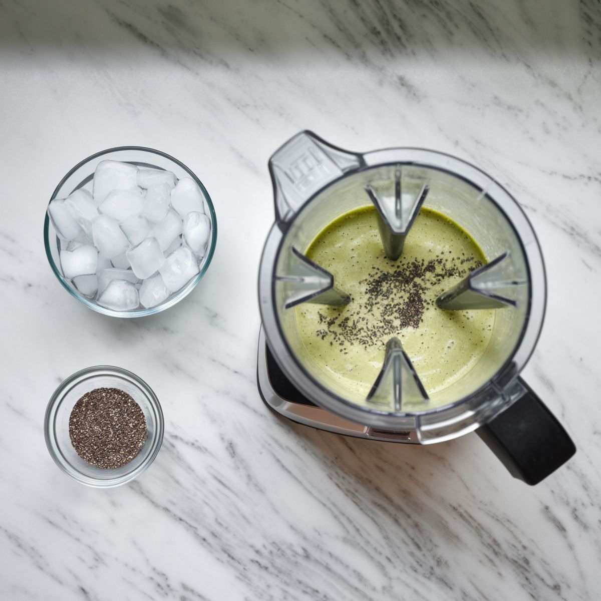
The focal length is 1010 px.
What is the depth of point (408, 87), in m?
0.733
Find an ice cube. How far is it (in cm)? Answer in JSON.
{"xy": [82, 210], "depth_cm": 71.1}
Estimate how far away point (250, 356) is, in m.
0.734
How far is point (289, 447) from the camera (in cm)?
73.5
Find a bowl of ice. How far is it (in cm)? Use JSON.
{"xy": [129, 231], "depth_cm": 71.2}
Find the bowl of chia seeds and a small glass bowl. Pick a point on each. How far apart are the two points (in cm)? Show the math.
Bowl of chia seeds: pixel (104, 426), depth ≈ 73.9 cm
Small glass bowl: pixel (86, 182), depth ≈ 73.2 cm
Offset in the image plane ≈ 17.8 cm
Depth offset = 73.9 − 73.2 = 0.7 cm
Total distance = √(offset in the image plane² + depth offset²) = √(17.8² + 0.7²) = 17.8 cm
